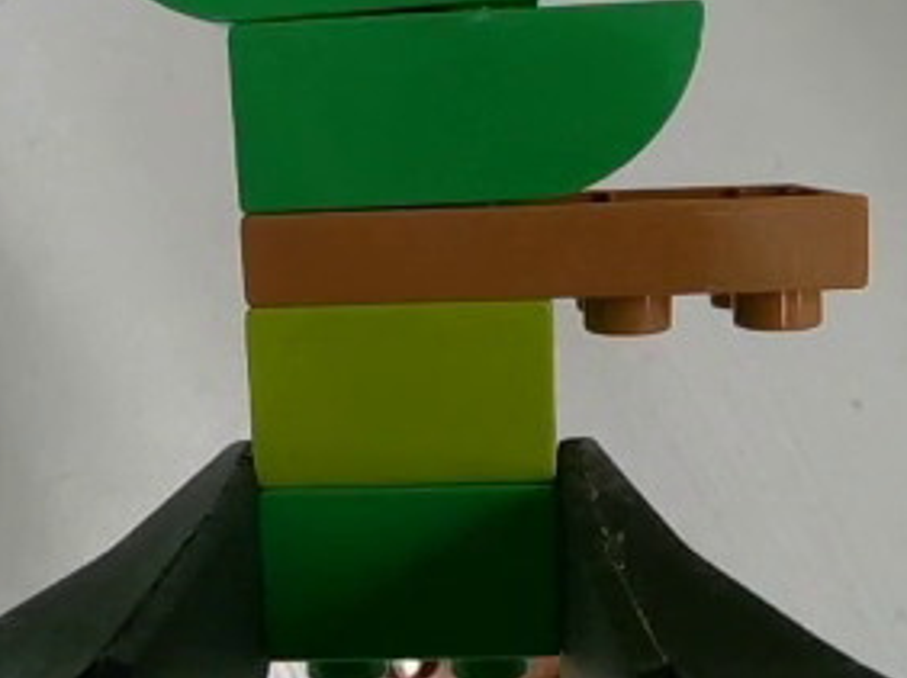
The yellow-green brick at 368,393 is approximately 0.019 meters in width.
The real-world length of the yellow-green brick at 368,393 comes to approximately 0.031 meters.
